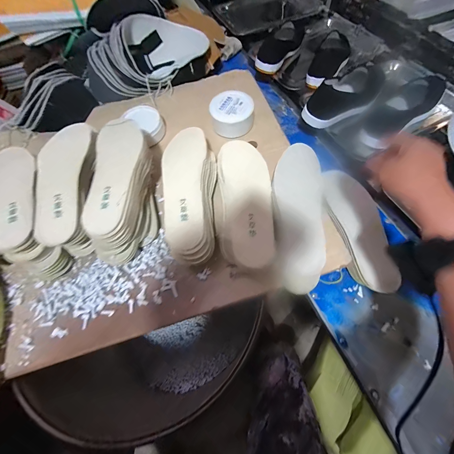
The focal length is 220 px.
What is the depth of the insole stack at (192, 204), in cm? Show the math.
Endpoints: (188, 127), (188, 265)
Physical size ≈ 27.0 cm
Size in the image = 265 - 127 = 138 px
Depth = focal length · physical size / size in the image = 220 · 27.0 / 138 = 43.0 cm
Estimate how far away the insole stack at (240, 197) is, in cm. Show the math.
Endpoints: (239, 140), (247, 268)
Physical size ≈ 24.8 cm
Size in the image = √((247 - 239)² + (268 - 140)²) = 128 px
Depth = focal length · physical size / size in the image = 220 · 24.8 / 128 = 42.6 cm
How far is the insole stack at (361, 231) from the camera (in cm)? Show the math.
Endpoints: (338, 170), (381, 293)
Physical size ≈ 25.8 cm
Size in the image = √((381 - 338)² + (293 - 170)²) = 130 px
Depth = focal length · physical size / size in the image = 220 · 25.8 / 130 = 43.7 cm
